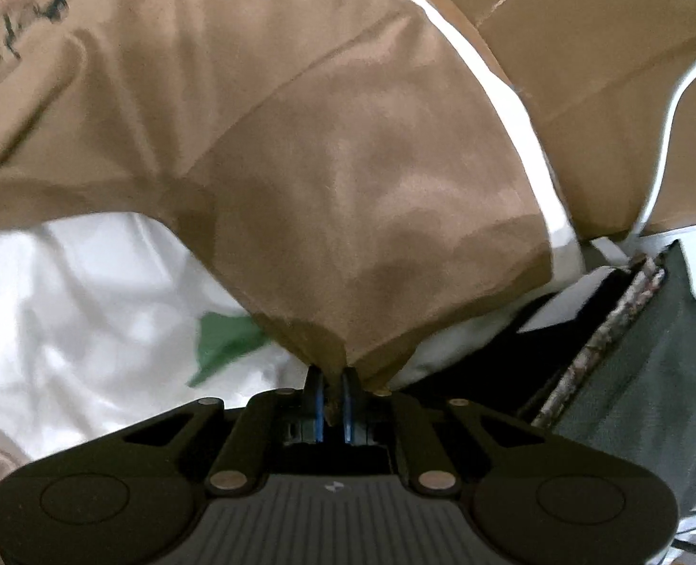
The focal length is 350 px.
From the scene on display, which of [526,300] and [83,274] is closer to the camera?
[83,274]

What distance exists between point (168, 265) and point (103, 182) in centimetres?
5.6

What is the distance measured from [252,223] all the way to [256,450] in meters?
0.120

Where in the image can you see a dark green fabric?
[649, 352]

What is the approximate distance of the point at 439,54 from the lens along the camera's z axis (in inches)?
7.71

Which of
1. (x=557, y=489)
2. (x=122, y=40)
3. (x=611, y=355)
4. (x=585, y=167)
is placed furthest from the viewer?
(x=585, y=167)

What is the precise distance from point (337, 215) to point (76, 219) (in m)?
0.138

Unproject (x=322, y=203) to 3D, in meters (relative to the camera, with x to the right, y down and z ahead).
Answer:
(-0.012, -0.040, 0.175)

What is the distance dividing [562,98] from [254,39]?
0.785 feet

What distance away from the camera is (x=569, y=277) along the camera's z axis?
0.757ft

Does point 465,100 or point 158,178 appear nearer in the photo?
point 158,178

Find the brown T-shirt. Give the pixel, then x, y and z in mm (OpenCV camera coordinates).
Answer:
(339, 198), at (-4, -43, 179)

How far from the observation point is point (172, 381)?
14.6 cm

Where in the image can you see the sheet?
[76,294]

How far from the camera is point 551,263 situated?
22.1 centimetres

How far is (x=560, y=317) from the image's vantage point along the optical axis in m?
0.186

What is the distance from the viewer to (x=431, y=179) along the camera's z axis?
195 millimetres

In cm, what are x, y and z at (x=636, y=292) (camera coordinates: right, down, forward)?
(14.9, 0.4, 13.8)

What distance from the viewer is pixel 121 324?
0.482ft

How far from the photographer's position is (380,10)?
18.9cm
